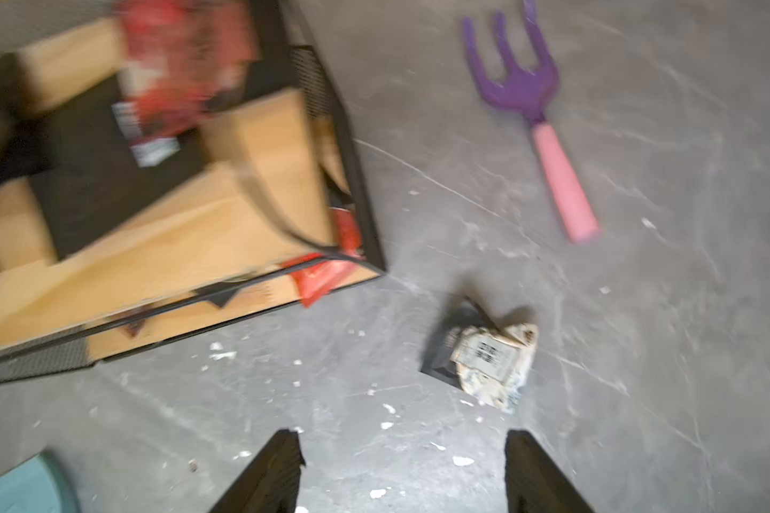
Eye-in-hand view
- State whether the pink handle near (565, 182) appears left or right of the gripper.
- Right.
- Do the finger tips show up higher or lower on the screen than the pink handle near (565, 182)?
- Lower.
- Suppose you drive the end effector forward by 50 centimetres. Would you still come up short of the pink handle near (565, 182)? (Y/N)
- N.
